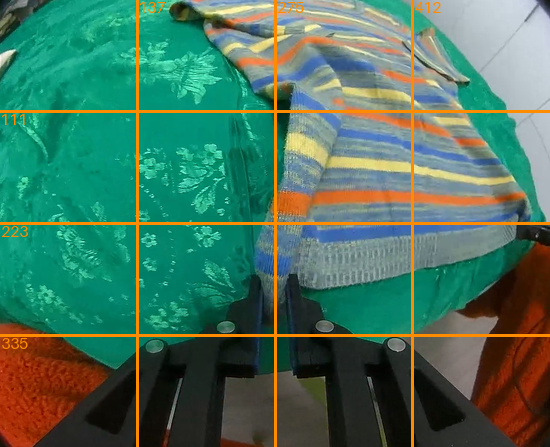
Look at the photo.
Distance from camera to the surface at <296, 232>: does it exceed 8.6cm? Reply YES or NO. YES.
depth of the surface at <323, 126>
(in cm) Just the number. 13.3
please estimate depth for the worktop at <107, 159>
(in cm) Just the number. 13.4
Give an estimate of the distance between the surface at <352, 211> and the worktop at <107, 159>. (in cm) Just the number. 17.5
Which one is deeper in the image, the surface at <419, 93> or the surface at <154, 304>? surface at <419, 93>
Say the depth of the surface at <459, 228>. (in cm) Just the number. 14.2
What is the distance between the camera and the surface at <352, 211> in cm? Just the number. 13.6
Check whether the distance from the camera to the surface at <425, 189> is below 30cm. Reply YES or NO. YES.
